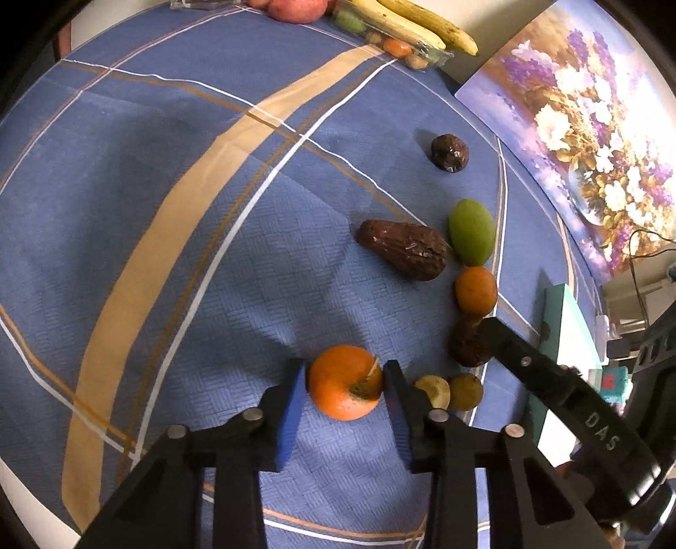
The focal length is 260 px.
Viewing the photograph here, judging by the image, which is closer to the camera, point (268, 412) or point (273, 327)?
point (268, 412)

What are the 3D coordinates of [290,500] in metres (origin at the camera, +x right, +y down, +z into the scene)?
(-0.027, 0.105, 0.102)

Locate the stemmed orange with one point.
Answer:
(344, 382)

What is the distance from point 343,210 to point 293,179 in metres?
0.036

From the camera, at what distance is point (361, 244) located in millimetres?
144

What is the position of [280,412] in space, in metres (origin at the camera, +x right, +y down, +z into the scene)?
(-0.020, 0.039, 0.079)

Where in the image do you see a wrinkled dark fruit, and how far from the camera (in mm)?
(467, 344), 147 mm

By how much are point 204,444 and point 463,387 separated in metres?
0.142

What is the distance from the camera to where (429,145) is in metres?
0.201

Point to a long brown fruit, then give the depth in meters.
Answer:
(404, 249), 0.136 meters

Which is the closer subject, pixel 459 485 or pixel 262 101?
pixel 459 485

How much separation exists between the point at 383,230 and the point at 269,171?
0.075 m

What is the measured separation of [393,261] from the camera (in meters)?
0.142

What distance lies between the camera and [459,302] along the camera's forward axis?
163 millimetres

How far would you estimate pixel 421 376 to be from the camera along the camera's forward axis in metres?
0.148

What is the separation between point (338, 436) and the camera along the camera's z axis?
4.77 inches

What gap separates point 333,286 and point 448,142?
160 millimetres

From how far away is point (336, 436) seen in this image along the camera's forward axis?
12.1 centimetres

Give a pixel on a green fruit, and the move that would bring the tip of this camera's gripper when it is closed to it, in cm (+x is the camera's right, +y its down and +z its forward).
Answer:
(472, 231), offset (9.1, -8.0, 3.1)

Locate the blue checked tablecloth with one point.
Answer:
[127, 190]

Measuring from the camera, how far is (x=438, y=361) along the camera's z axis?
0.156m

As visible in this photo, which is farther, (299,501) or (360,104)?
(360,104)
